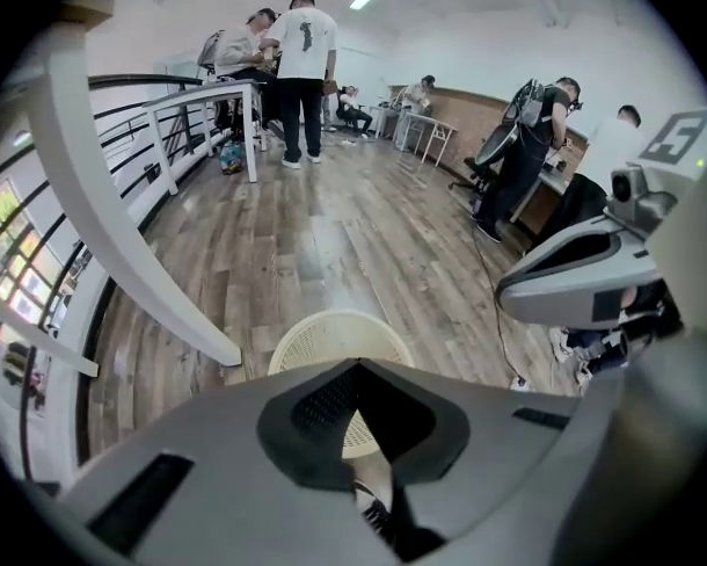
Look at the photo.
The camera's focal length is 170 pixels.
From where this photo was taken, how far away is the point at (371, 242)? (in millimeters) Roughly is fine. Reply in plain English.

The point at (371, 242) sits about 932 millimetres away.

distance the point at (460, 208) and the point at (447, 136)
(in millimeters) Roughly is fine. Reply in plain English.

Around 1894 millimetres.

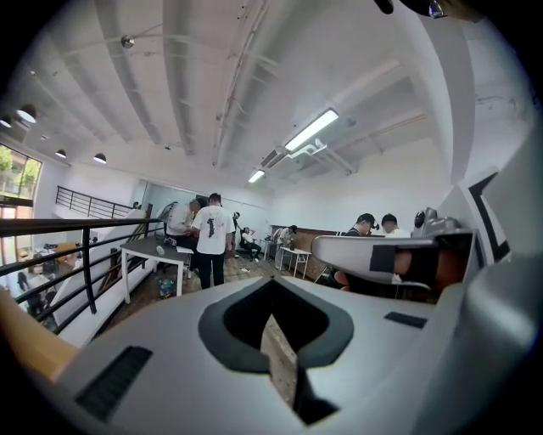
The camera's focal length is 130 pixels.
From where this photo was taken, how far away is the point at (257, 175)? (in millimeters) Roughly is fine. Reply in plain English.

The point at (257, 175) sits about 4185 millimetres away.

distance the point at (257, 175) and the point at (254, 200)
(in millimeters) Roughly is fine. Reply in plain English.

Around 1653 millimetres.

